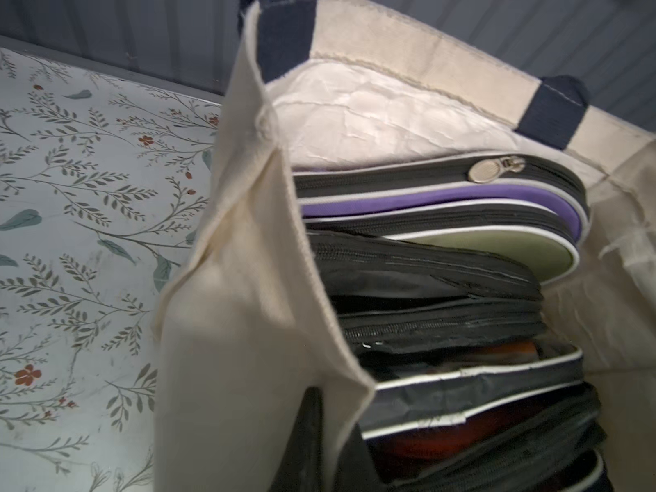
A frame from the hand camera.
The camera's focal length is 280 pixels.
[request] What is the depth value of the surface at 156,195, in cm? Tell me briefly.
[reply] The distance between the lens and the surface at 156,195 is 31.0 cm.
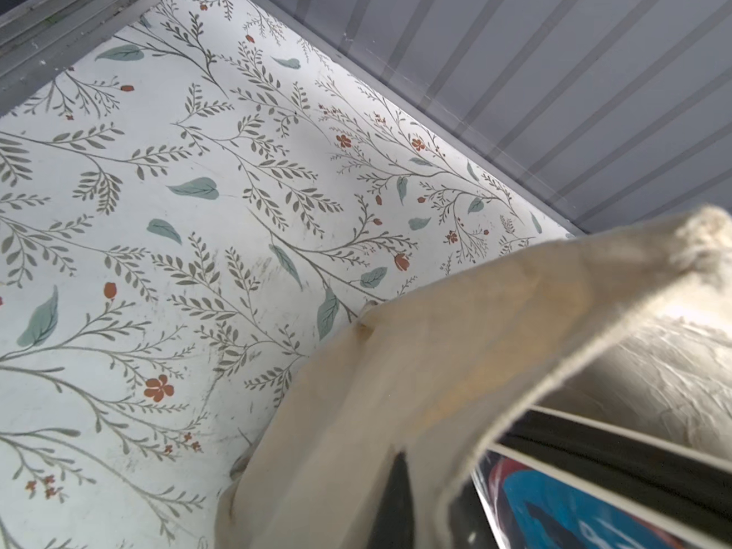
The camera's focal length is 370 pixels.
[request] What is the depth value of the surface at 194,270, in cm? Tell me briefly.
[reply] The distance between the lens and the surface at 194,270 is 27.9 cm.
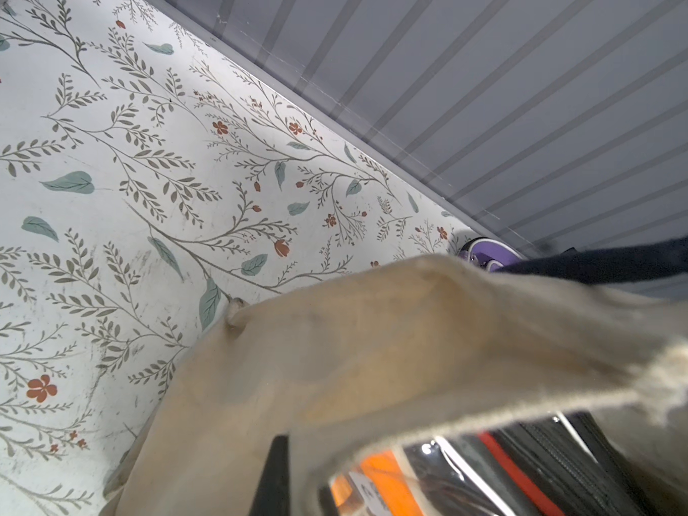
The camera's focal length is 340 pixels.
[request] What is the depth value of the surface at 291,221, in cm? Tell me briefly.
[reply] The distance between the lens and the surface at 291,221 is 34.1 cm.
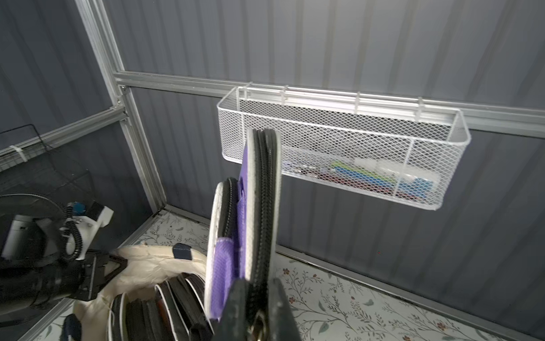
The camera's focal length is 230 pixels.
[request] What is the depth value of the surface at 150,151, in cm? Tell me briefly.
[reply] The distance between the lens and the surface at 150,151 is 77.7 cm.
